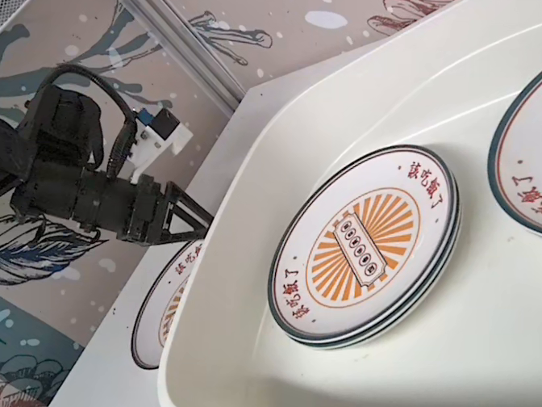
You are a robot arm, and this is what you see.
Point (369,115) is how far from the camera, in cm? 52 centimeters
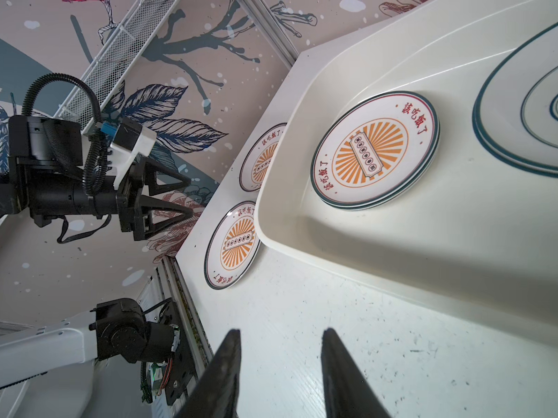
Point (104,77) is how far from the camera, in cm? 53 centimeters
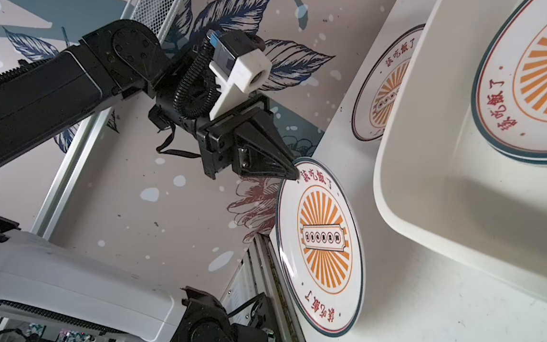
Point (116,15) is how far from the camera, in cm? 63 centimeters
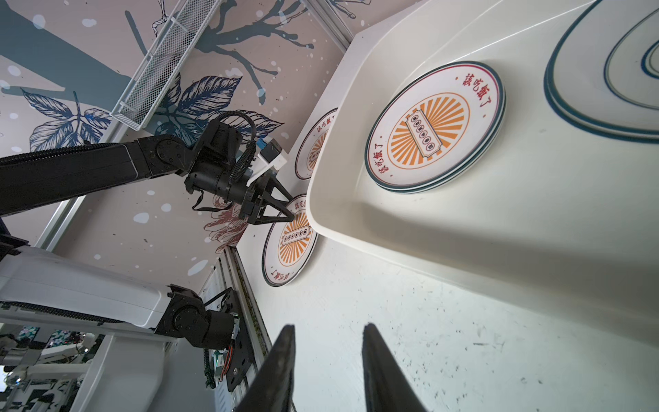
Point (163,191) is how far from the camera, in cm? 63 centimeters
